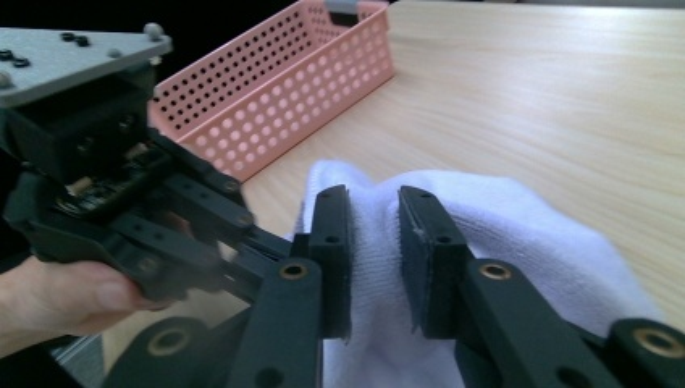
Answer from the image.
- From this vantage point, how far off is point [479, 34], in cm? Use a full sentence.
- From the viewpoint of this photo, point [479, 34] is 43.6 cm away.
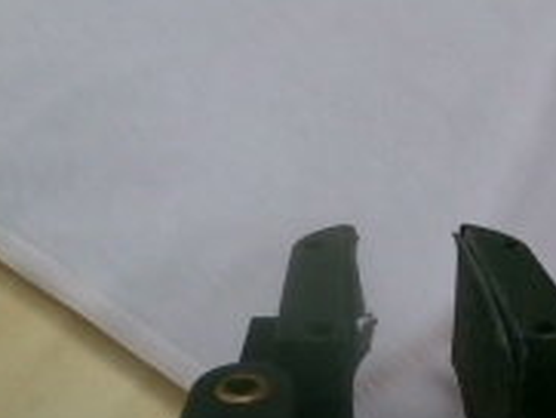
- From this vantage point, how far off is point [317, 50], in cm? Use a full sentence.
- From the viewpoint of this photo, point [317, 50] is 25.4 cm away.
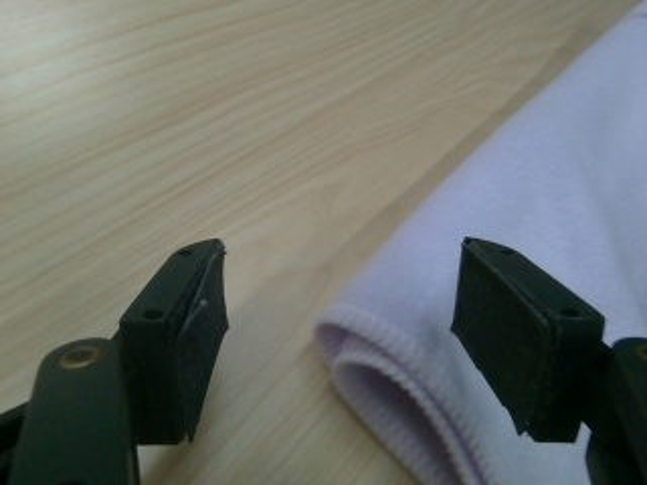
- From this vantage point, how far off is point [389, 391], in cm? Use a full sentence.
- From the viewpoint of this photo, point [389, 391] is 10.8 cm away.
